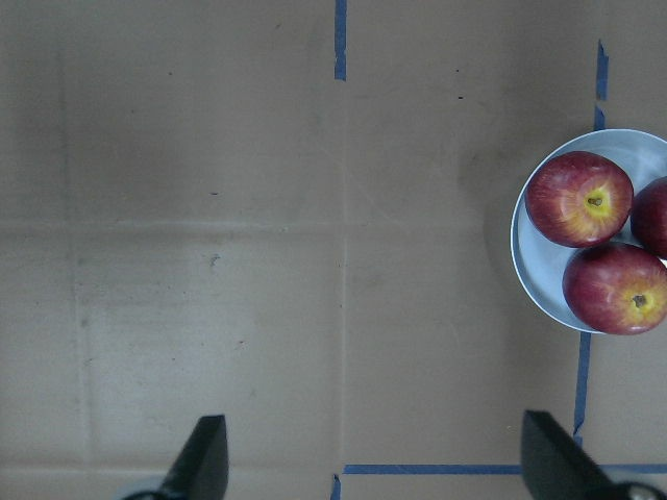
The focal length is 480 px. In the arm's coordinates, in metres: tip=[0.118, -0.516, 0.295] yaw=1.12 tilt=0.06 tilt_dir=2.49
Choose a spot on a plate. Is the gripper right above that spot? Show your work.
Plate: pixel (638, 151)
Where the gripper would land: (347, 298)
Error right in the image ≈ 0.262 m
Error up in the image ≈ 0.129 m
Image right, in the arm's axes = (cos(yaw), sin(yaw)) = (cos(1.12), sin(1.12)) = (0.436, 0.900)
Image up, in the arm's axes = (-sin(yaw), cos(yaw)) = (-0.900, 0.436)
Move = error right × image right + error up × image up = 0.262 × (0.436, 0.900) + 0.129 × (-0.900, 0.436) = (-0.002, 0.292) m
Goal = tip + move = (0.118, -0.516) + (-0.002, 0.292) = (0.116, -0.224) m
Distance to move = √((-0.002)² + 0.292²) = 0.292 m
Lined up (within 0.02 m)? 0.292 ≥ 0.02, so no
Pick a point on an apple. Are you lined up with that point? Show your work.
Apple: pixel (579, 193)
Where the gripper would land: (347, 298)
Error right in the image ≈ 0.180 m
Error up in the image ≈ 0.089 m
Image right, in the arm's axes = (cos(yaw), sin(yaw)) = (cos(1.12), sin(1.12)) = (0.436, 0.900)
Image up, in the arm's axes = (-sin(yaw), cos(yaw)) = (-0.900, 0.436)
Move = error right × image right + error up × image up = 0.180 × (0.436, 0.900) + 0.089 × (-0.900, 0.436) = (-0.002, 0.201) m
Goal = tip + move = (0.118, -0.516) + (-0.002, 0.201) = (0.116, -0.315) m
Distance to move = √((-0.002)² + 0.201²) = 0.201 m
Lined up (within 0.02 m)? 0.201 ≥ 0.02, so no
